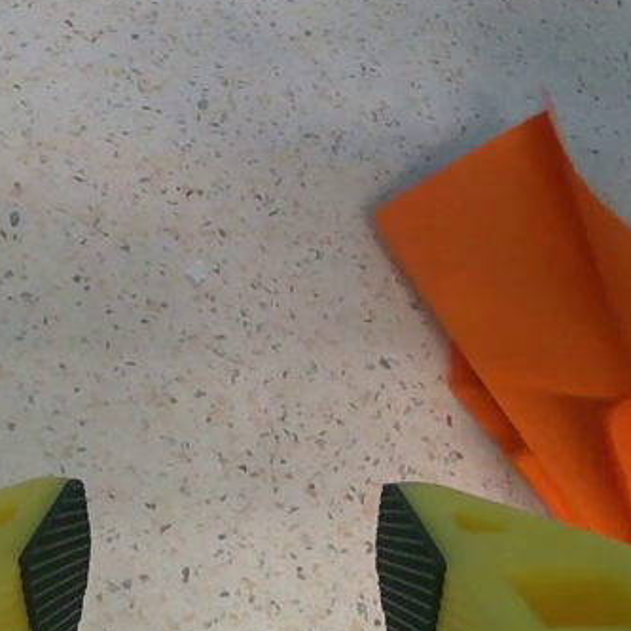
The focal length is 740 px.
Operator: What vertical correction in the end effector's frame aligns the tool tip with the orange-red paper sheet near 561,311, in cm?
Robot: down by 7.4 centimetres
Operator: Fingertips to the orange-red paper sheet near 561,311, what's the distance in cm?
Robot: about 22.0 centimetres
